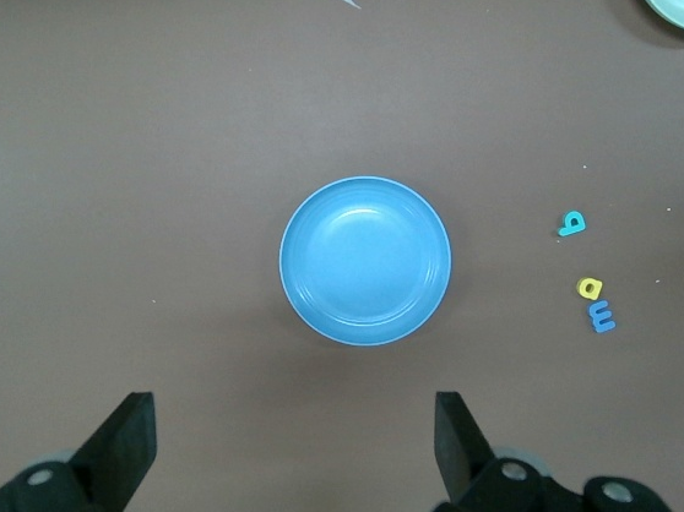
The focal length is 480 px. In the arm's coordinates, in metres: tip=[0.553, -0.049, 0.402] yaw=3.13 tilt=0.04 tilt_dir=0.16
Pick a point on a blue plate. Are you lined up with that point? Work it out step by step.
Blue plate: pixel (364, 255)
Where the gripper would land: (330, 243)
Gap right in the picture ≈ 0.040 m
Gap up in the picture ≈ -0.015 m
Picture right, in the arm's axes = (cos(yaw), sin(yaw)) = (cos(3.13), sin(3.13)) = (-1.000, 0.012)
Picture up, in the arm's axes = (-sin(yaw), cos(yaw)) = (-0.012, -1.000)
Move = gap right * picture right + gap up * picture up = 0.040 * (-1.000, 0.012) + (-0.015) * (-0.012, -1.000) = (-0.040, 0.015) m
New position = tip + move = (0.553, -0.049) + (-0.040, 0.015) = (0.513, -0.034) m
Distance to move = sqrt((-0.040)^2 + 0.015^2) = 0.043 m
Lined up (within 0.02 m)? 0.043 >= 0.02, so no
